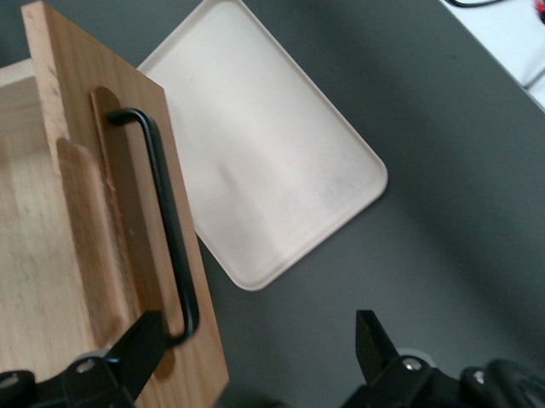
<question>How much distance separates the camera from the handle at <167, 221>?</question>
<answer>about 0.187 m</answer>
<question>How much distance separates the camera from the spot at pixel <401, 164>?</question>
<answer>about 0.437 m</answer>
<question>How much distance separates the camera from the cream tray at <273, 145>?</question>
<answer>about 0.473 m</answer>
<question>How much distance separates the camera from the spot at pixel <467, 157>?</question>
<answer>about 0.420 m</answer>
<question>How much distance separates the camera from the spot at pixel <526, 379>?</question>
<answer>about 0.088 m</answer>
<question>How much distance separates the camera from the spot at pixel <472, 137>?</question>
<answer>about 0.418 m</answer>
